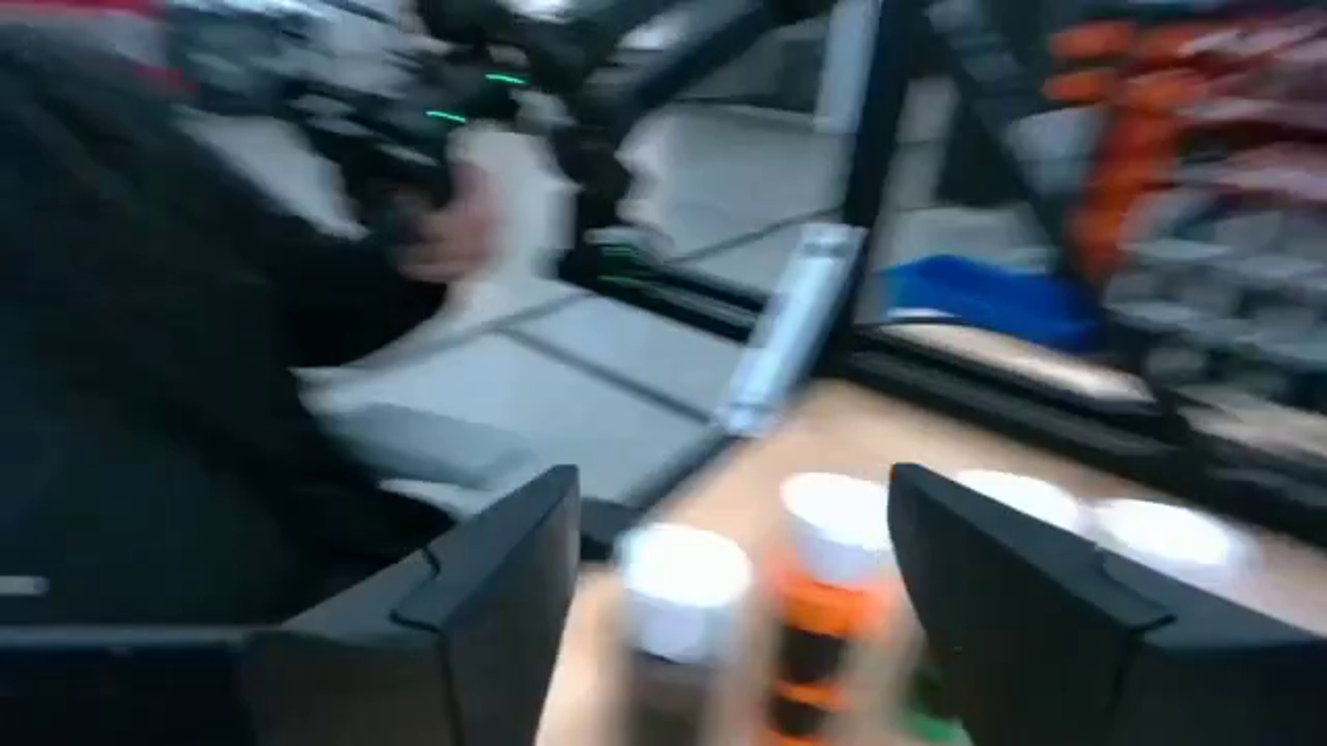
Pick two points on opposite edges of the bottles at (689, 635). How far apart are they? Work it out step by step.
Real span: about 2.8 cm
Endpoints: (627, 635), (735, 635)
Span in pixels = 735 - 627 = 108 px
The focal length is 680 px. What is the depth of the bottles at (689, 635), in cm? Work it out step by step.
Distance from the camera = focal length * real span / span in pixels = 680 * 2.8 / 108 = 17.6 cm
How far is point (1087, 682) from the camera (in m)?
0.062
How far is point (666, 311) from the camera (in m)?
0.559
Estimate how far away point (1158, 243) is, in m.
1.747
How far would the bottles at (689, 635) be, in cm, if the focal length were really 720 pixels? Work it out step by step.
Distance from the camera = focal length * real span / span in pixels = 720 * 2.8 / 108 = 18.7 cm
